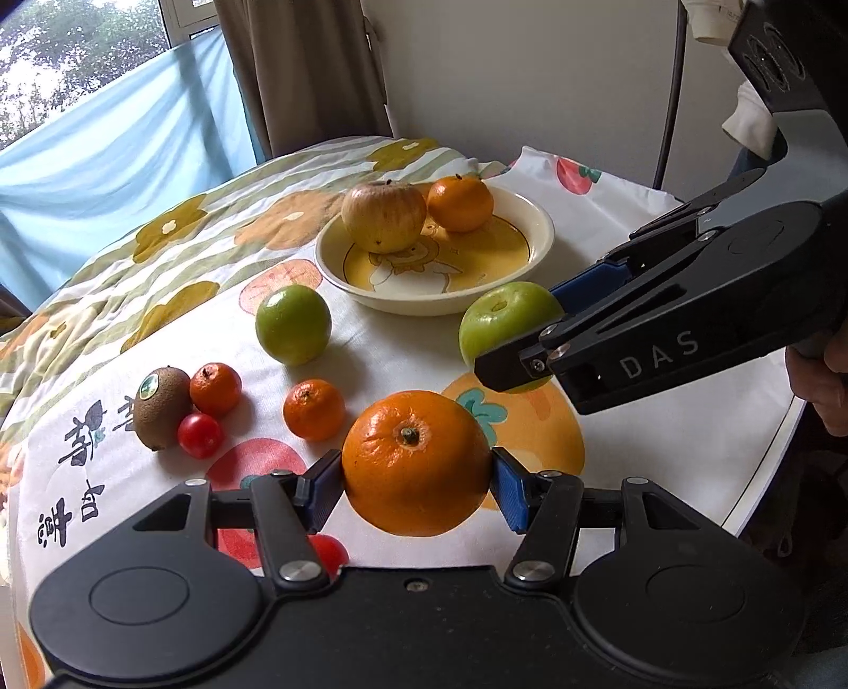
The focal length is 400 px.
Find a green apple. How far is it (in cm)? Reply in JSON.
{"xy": [292, 319], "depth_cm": 24.9}
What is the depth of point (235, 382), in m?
0.250
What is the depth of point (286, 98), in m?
1.129
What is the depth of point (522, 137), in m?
0.926
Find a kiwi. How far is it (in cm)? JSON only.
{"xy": [163, 400], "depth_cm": 22.7}
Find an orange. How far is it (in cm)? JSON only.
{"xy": [416, 460], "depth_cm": 12.7}
